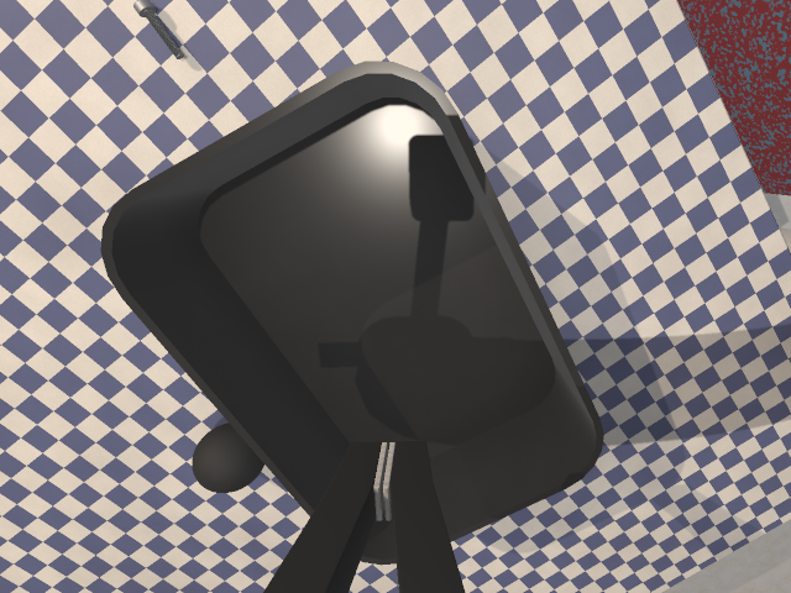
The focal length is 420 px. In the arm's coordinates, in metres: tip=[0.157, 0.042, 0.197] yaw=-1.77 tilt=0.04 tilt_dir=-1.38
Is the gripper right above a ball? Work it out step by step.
Ball: pixel (225, 461)
Spot straight below the gripper: (404, 306)
Gap right in the picture ~ -0.101 m
Gap up in the picture ~ -0.076 m
Picture right, in the arm's axes = (cos(yaw), sin(yaw)) = (cos(-1.77), sin(-1.77)) = (-0.198, -0.980)
Picture up, in the arm's axes = (-sin(yaw), cos(yaw)) = (0.980, -0.198)
Move = gap right * picture right + gap up * picture up = -0.101 * (-0.198, -0.980) + (-0.076) * (0.980, -0.198) = (-0.054, 0.114) m
Goal = tip + move = (0.157, 0.042) + (-0.054, 0.114) = (0.103, 0.156) m
Length of the move = sqrt((-0.054)**2 + 0.114**2) = 0.126 m
Lined up (within 0.02 m)? 0.126 >= 0.02, so no
